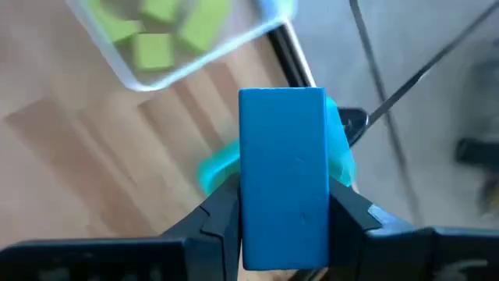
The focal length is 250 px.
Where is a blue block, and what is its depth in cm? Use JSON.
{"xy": [284, 184], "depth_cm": 8.2}
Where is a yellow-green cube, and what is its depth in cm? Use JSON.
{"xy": [153, 45], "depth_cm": 26.3}
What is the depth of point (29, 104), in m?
0.216
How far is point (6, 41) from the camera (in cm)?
20.5
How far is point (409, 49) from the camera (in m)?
1.747
